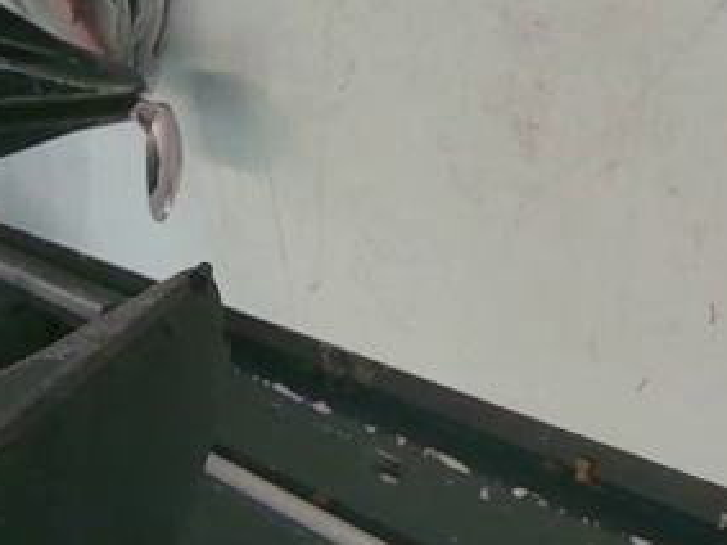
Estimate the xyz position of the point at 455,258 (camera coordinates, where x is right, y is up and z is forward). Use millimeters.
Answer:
(37, 6, 435)

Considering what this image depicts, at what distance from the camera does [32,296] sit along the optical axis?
0.671 meters

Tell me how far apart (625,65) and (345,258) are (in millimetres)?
164

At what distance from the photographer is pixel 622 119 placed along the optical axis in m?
0.369

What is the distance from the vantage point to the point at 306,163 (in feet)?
1.616

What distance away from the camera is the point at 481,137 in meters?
0.416

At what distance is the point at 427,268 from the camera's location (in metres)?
0.447

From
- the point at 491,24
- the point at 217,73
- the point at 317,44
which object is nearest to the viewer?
the point at 491,24

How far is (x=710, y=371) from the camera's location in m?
0.358

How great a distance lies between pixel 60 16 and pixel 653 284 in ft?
1.131

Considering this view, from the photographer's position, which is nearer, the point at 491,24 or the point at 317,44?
the point at 491,24

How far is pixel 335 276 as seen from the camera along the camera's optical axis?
487 millimetres

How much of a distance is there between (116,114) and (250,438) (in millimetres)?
163

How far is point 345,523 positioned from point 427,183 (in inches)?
6.31

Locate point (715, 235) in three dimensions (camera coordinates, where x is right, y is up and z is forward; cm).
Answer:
(11.5, 1.2, 34.9)

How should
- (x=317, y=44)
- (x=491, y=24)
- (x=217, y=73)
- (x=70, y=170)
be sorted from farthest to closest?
(x=70, y=170)
(x=217, y=73)
(x=317, y=44)
(x=491, y=24)

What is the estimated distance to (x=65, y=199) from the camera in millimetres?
641

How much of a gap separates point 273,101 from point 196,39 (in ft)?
0.207

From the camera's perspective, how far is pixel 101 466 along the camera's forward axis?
0.114 meters

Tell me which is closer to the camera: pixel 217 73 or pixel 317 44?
pixel 317 44

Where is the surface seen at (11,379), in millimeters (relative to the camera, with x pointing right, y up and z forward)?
(-32, -9, 110)

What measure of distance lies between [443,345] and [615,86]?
0.432 feet

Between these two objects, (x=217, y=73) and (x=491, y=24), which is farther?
(x=217, y=73)
